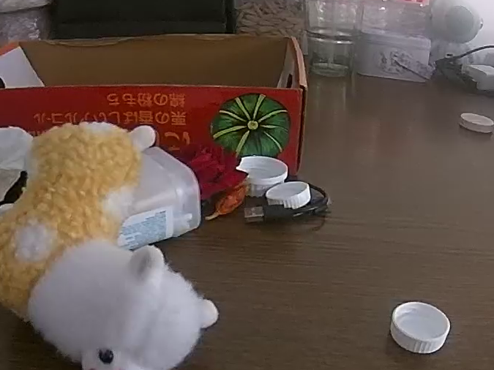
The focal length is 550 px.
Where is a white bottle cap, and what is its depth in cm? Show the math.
Pixel: (290, 194)
Endpoints: (265, 194), (310, 194)
Size in pixels = 310 − 265 = 45 px
Actual size ≈ 3.1 cm
Depth = focal length × actual size / size in pixels = 550 × 3.1 / 45 = 37.9 cm
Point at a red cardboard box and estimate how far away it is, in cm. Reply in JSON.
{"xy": [234, 92], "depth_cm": 38.6}
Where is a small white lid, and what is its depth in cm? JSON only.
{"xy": [421, 330], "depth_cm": 24.8}
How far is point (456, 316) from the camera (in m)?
0.27
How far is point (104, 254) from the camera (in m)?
0.23
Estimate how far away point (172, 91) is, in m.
0.39
